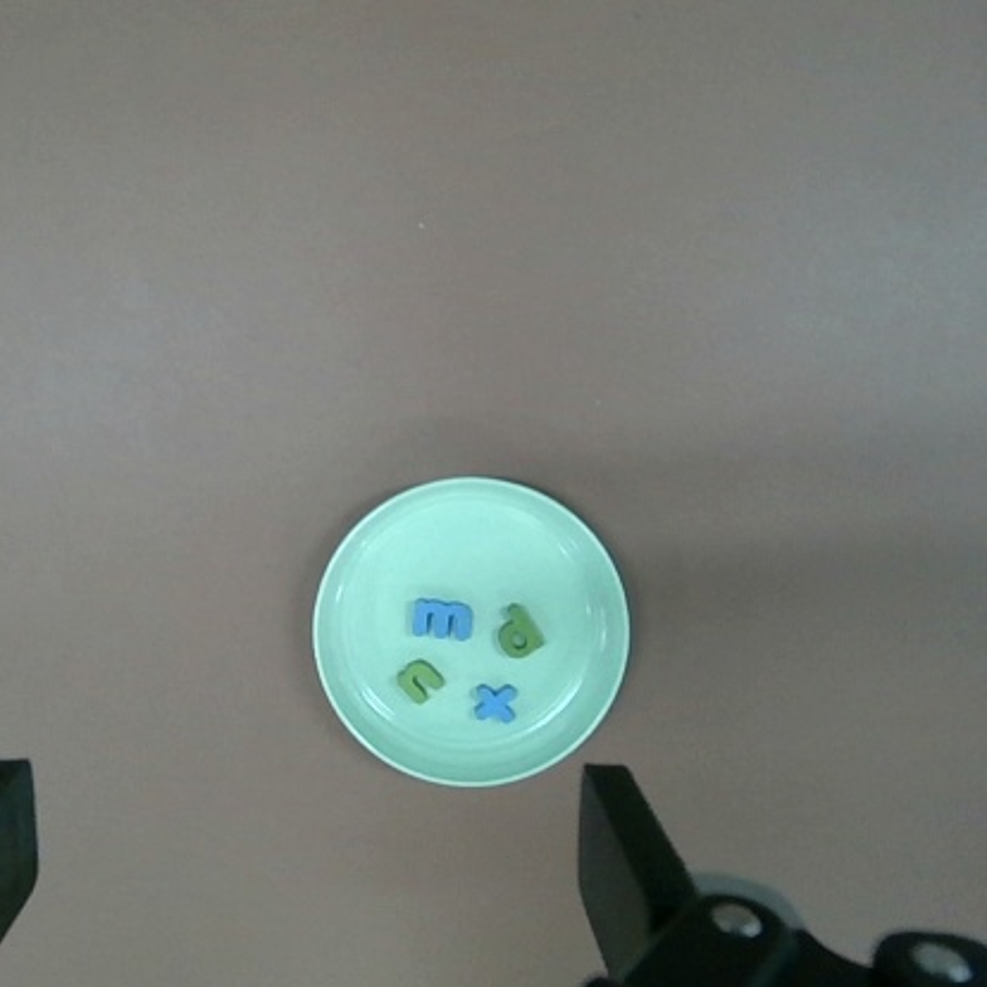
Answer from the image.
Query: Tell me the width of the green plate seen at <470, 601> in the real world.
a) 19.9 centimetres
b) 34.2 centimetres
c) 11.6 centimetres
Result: a) 19.9 centimetres
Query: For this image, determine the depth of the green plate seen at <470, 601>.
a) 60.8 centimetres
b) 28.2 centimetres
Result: a) 60.8 centimetres
